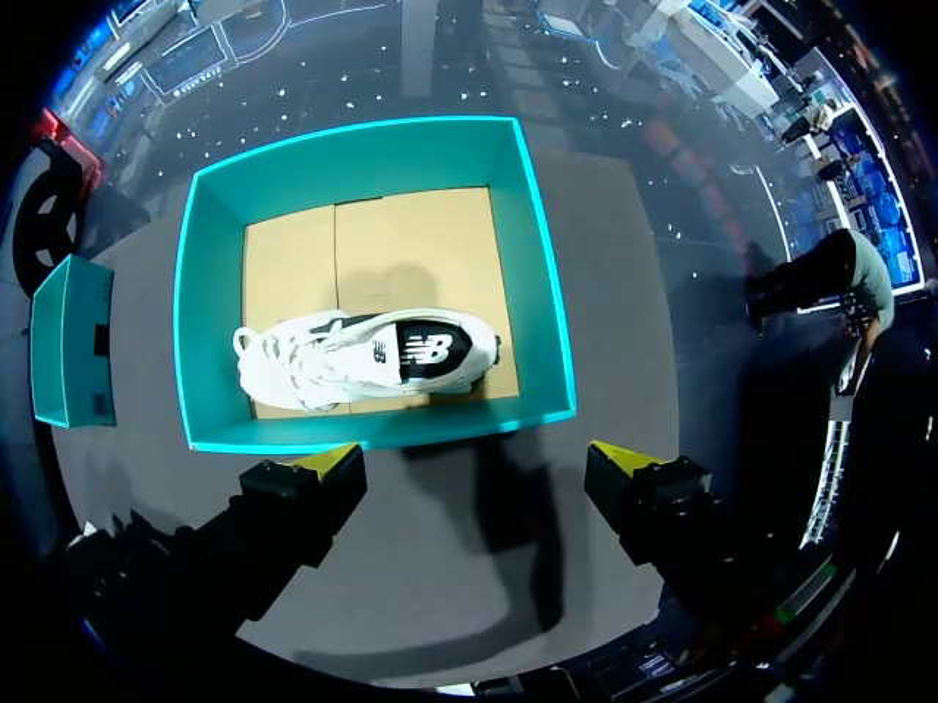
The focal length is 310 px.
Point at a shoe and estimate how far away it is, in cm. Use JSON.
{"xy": [324, 359], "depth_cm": 26.5}
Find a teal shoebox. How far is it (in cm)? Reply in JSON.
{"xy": [359, 161], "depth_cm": 29.1}
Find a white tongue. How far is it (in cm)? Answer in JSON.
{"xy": [373, 359], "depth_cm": 26.2}
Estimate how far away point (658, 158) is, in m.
0.48
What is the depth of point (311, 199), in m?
0.33
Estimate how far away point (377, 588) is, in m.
0.33
